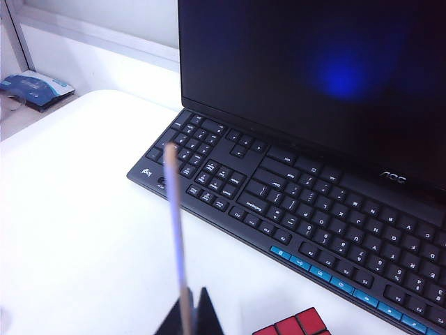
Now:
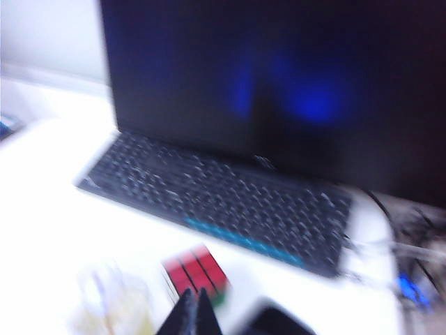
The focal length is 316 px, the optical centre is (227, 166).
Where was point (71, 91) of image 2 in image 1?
[131, 56]
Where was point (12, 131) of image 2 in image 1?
[61, 97]
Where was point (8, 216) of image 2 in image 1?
[44, 212]
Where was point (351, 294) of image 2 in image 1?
out of view
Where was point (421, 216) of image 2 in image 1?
out of view
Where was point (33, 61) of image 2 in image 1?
[90, 13]
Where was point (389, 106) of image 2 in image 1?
out of view
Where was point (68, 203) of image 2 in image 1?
[119, 202]
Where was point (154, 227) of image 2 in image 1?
[227, 252]
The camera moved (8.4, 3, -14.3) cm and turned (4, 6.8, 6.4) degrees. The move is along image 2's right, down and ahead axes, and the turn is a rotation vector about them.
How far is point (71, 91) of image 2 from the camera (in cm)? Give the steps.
Same point in image 1: (131, 56)
Lens distortion: small
With the camera's turn undone = (131, 56) rotated by (-4, -6.8, -6.4) degrees = (80, 89)
Disparity in x = 80 - 71 = 9 px, too small to triangulate
Depth by eye ~ 68.0 cm
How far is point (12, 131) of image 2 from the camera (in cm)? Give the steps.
Same point in image 1: (61, 97)
Lens distortion: small
With the camera's turn undone = (61, 97) rotated by (-4, -6.8, -6.4) degrees = (6, 138)
Disparity in y = 138 - 131 = 7 px, too small to triangulate
Depth by eye ~ 74.8 cm
